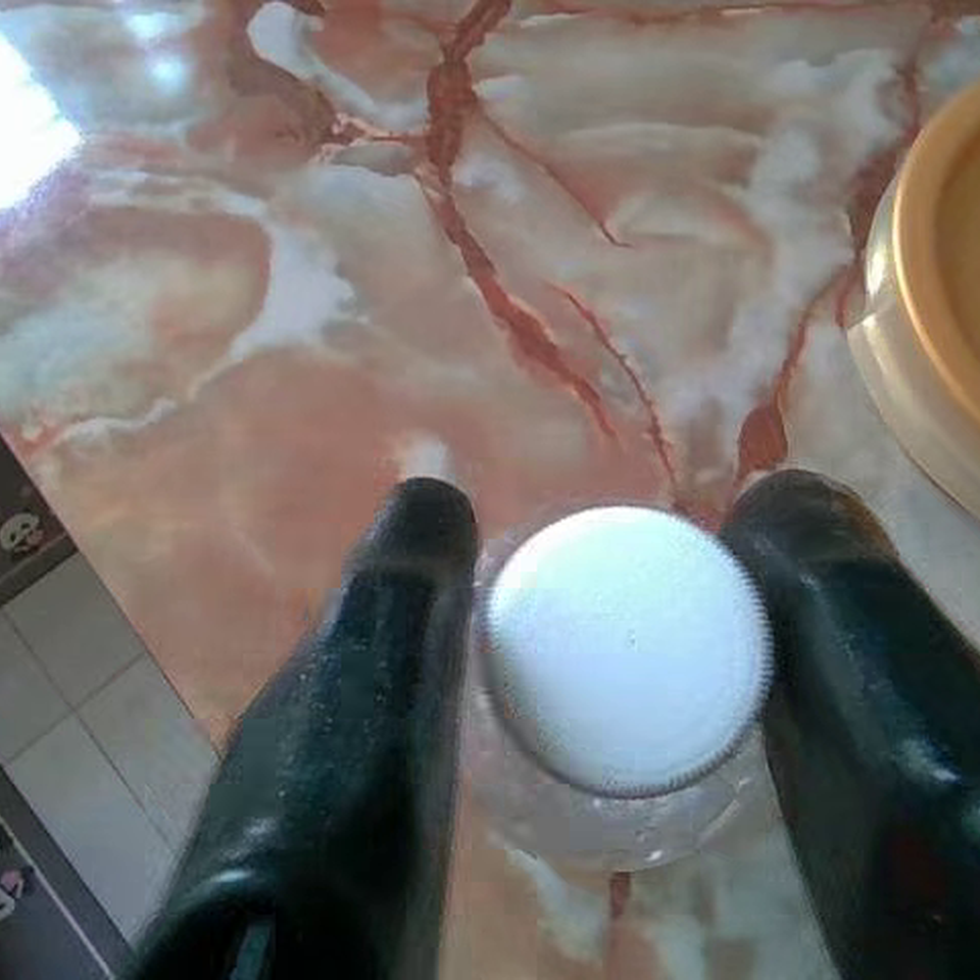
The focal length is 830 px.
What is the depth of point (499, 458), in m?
0.224
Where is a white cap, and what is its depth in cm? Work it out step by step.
Location: (625, 623)
Edge pixels: (522, 545), (727, 750)
Size in the image = √((727 − 522)² + (750 − 545)²) = 290 px
Physical size ≈ 2.8 cm
Depth = focal length × physical size / size in the image = 830 × 2.8 / 290 = 8.0 cm
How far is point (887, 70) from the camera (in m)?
0.276
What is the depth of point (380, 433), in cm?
22.7
